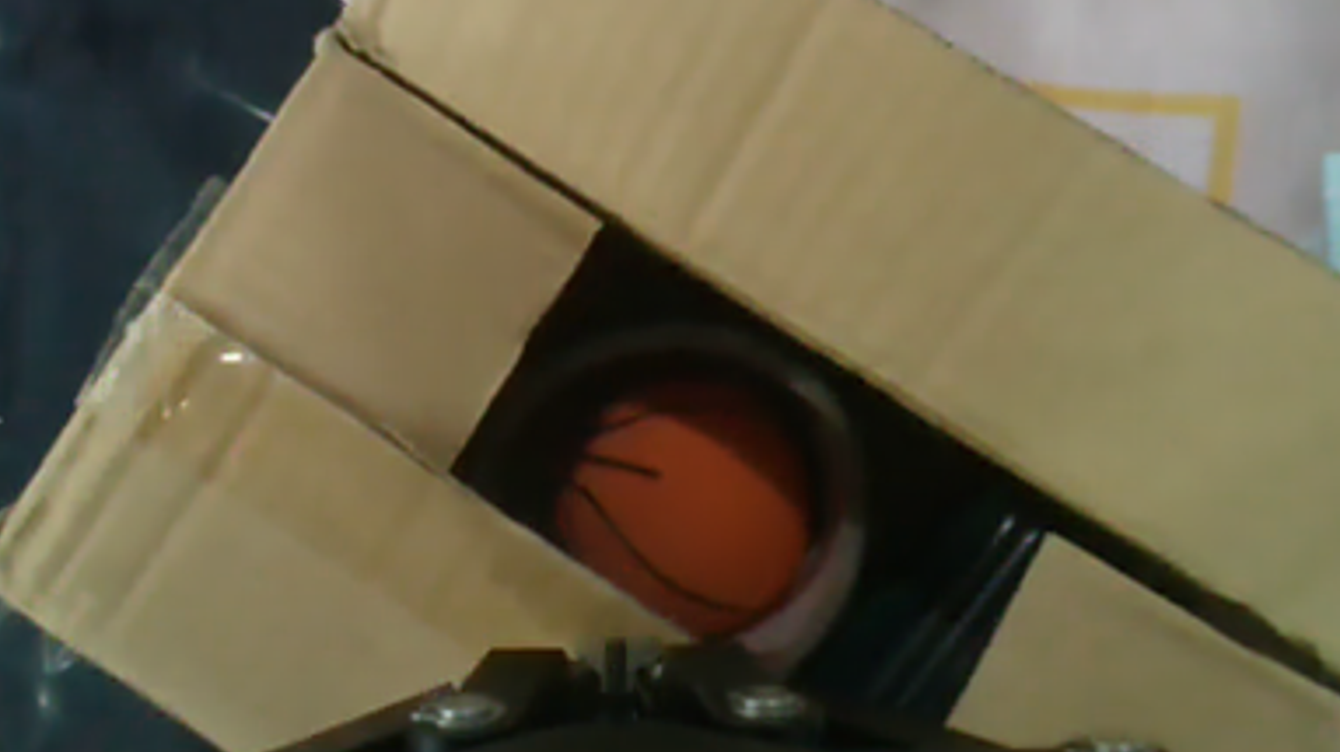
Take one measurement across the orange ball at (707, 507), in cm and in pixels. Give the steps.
Physical size: about 5.4 cm
Edge pixels: (595, 432), (802, 570)
Size in the image = sqrt((802 - 595)^2 + (570 - 432)^2) = 249 px
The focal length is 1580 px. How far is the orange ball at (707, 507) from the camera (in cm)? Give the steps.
Depth = focal length * physical size / size in the image = 1580 * 5.4 / 249 = 34.3 cm
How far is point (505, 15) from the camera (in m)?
0.252
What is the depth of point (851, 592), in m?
0.345
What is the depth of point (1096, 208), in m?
0.233
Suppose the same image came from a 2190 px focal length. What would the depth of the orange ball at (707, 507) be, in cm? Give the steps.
Depth = focal length * physical size / size in the image = 2190 * 5.4 / 249 = 47.5 cm
